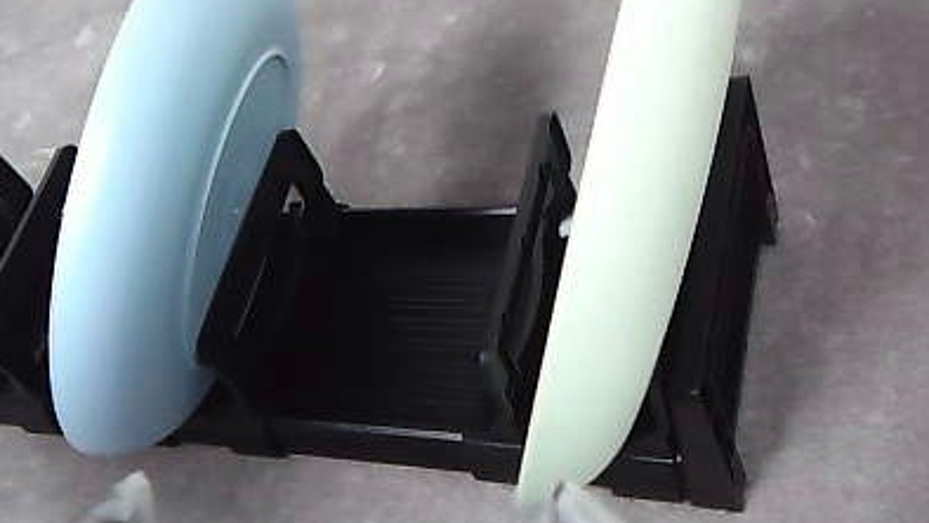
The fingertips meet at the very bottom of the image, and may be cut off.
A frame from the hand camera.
(1) Using the camera on my hand, how far up or down is the light blue plate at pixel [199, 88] from where I point?
Solution: 0.020 m up.
(2) How much further along its pointing direction must the tool tip go to reach the level of the light blue plate?
[A] 0.118 m [B] 0.205 m
Solution: B
(3) Please say if the light blue plate is on the left or right of the tool.
[A] right [B] left
Solution: B
